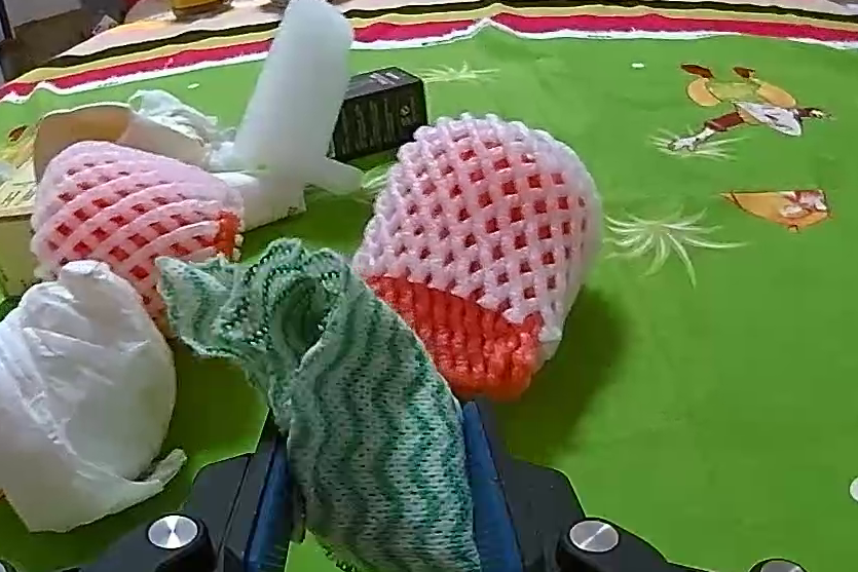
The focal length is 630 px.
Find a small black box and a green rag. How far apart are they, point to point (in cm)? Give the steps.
Small black box: pixel (381, 112), depth ~ 37.4 cm
Green rag: pixel (364, 409), depth ~ 10.6 cm
Offset across the image ~ 11.4 cm
Depth offset = 37.4 - 10.6 = 26.8 cm
Total distance = sqrt(offset across the image**2 + depth offset**2) = sqrt(11.4**2 + 26.8**2) = 29.1 cm
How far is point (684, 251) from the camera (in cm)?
26.6
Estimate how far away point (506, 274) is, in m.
0.196
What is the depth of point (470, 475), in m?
0.102
